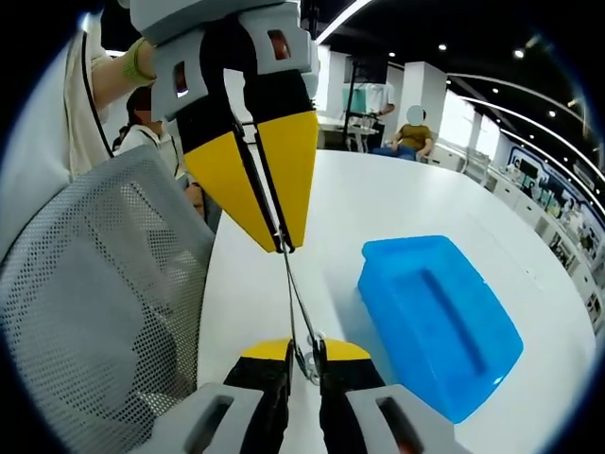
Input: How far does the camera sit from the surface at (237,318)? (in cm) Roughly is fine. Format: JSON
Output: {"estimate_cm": 16}
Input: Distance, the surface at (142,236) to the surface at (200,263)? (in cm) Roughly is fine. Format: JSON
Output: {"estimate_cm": 8}
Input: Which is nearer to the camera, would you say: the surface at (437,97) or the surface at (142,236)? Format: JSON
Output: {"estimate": "surface at (142,236)"}
